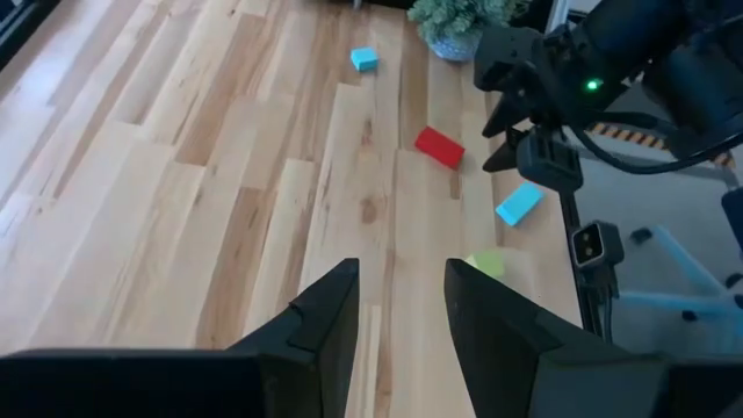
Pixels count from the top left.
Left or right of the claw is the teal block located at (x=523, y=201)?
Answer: right
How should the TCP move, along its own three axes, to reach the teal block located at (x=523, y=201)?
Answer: 17.4 cm to the right; 9.1 cm down; 34.8 cm forward
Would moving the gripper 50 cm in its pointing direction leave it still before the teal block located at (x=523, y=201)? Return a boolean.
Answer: false
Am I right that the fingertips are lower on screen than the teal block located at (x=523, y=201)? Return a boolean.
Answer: true
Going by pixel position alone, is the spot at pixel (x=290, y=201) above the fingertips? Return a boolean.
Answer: true
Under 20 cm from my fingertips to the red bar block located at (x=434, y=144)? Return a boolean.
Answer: false
